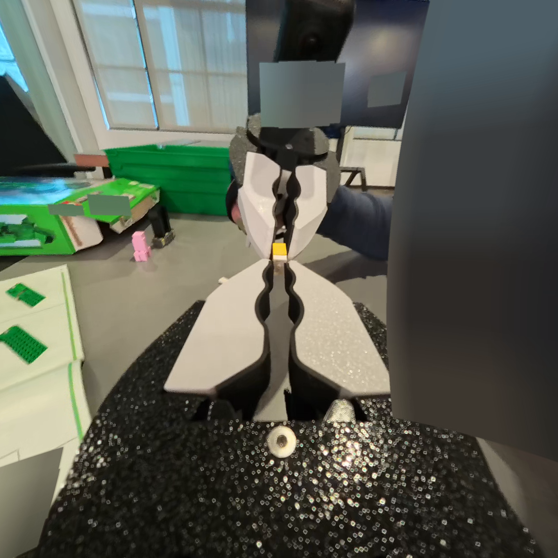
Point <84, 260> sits 13.9 inches from the camera.
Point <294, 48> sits 6.3 inches from the camera.
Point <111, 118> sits 135.8 inches from the camera.
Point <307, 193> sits 6.8 inches from the camera.
